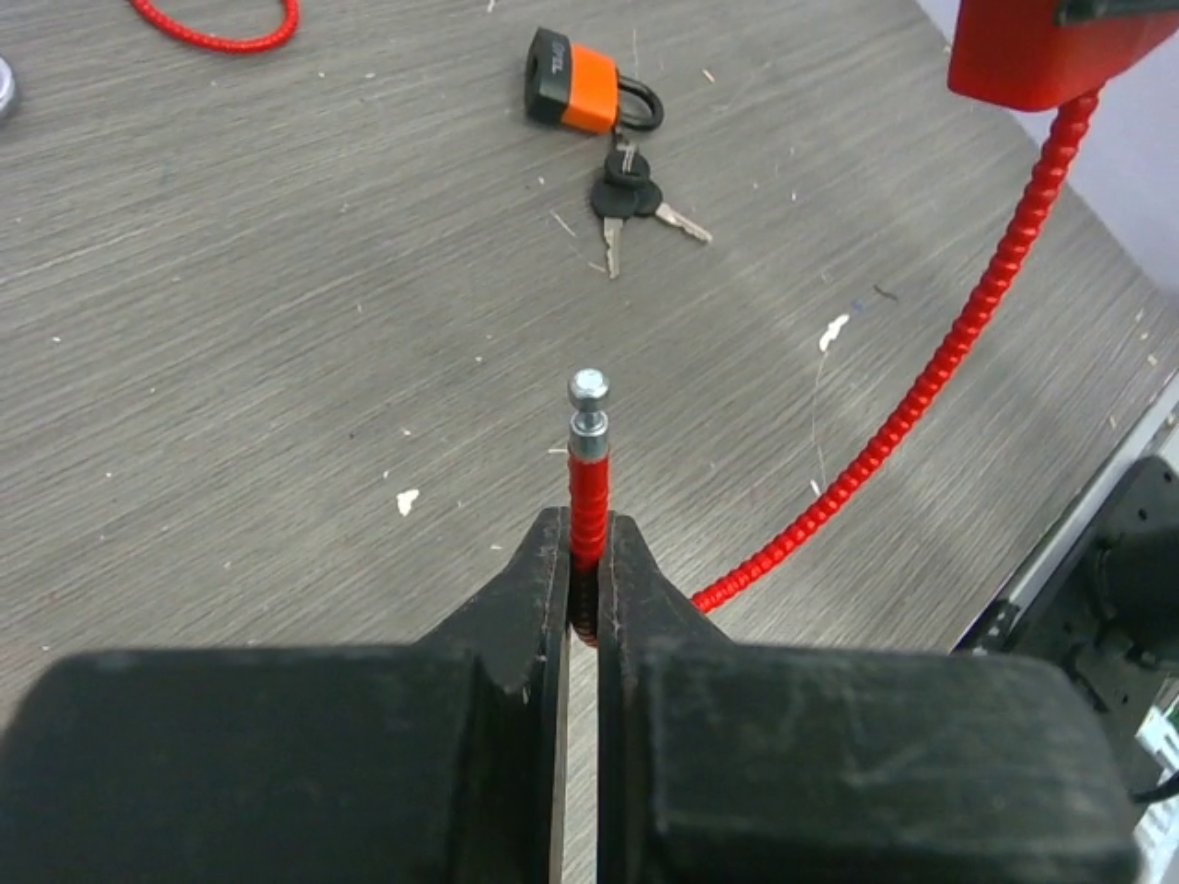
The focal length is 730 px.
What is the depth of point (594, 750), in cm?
25.9
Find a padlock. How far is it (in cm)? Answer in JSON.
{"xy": [575, 87], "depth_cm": 34.4}
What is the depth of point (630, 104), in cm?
38.3
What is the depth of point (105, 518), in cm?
23.3
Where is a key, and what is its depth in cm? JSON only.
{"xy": [616, 203], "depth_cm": 34.6}
